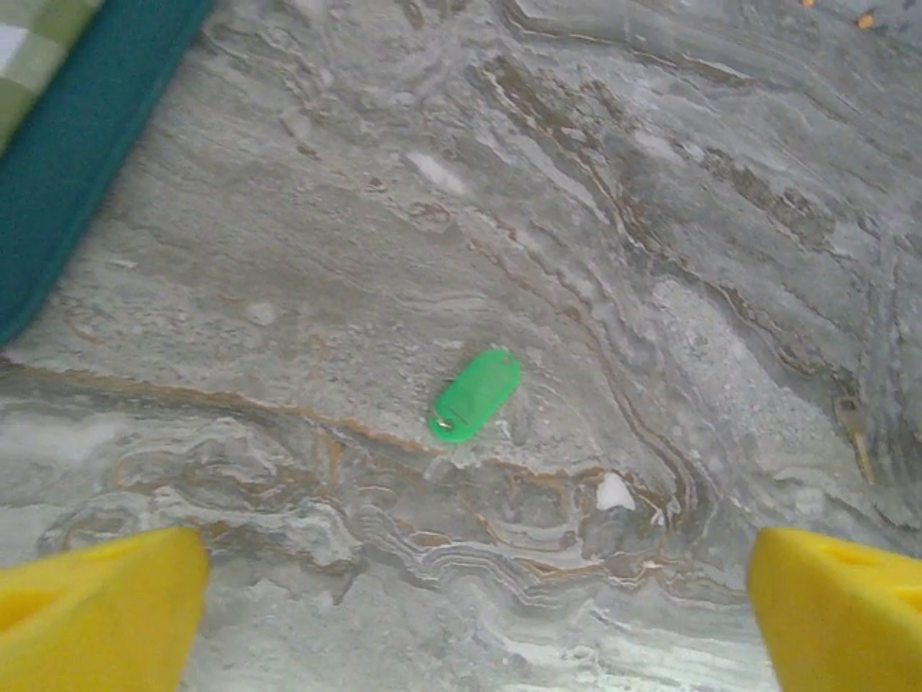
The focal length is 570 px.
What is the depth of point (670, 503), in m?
0.280
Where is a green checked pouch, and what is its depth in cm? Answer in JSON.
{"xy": [39, 29], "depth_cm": 21.9}
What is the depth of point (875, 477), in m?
0.342
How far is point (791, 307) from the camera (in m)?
0.359
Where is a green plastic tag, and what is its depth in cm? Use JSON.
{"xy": [487, 381], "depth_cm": 26.0}
